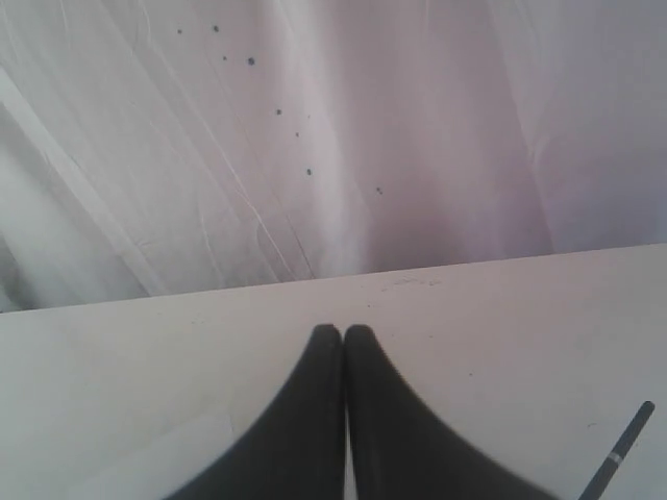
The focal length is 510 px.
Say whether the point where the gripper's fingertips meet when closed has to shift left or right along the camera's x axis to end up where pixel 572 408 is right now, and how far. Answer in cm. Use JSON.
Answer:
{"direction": "right", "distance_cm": 22.1}

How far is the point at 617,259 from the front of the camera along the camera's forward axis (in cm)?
61.7

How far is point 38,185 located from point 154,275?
29.4 cm

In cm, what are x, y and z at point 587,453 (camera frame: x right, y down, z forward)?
(21.7, 19.3, 44.1)

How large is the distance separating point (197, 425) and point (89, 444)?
167 millimetres

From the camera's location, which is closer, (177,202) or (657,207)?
(657,207)

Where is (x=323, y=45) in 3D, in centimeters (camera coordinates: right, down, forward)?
(-1.2, -24.2, 68.4)

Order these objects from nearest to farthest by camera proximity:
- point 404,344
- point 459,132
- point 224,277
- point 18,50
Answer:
point 404,344 < point 459,132 < point 18,50 < point 224,277

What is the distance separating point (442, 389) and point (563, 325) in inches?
5.90

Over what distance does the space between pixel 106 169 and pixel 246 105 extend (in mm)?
350

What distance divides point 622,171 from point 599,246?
12.1 centimetres

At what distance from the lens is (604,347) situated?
0.52 meters

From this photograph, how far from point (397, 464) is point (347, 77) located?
675mm

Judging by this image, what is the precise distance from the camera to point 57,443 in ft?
2.34

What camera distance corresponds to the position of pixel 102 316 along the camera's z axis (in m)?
0.99

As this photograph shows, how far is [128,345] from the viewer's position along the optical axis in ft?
2.84

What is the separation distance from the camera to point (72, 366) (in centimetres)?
87.2

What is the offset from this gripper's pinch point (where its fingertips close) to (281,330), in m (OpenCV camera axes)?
(-0.075, 0.115, 0.621)

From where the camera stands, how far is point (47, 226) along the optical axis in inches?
44.65

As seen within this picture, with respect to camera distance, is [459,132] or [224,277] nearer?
[459,132]

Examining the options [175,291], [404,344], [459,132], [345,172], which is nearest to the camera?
[404,344]

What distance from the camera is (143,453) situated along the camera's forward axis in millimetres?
636

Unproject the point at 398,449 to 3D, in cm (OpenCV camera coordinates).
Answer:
(0.9, 3.0, 7.0)

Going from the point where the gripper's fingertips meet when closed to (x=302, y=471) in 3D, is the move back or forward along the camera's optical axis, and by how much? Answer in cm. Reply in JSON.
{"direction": "back", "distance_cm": 5.5}

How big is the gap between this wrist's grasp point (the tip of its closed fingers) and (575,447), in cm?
42.0

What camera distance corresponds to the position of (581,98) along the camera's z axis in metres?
0.62

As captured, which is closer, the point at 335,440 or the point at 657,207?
the point at 335,440
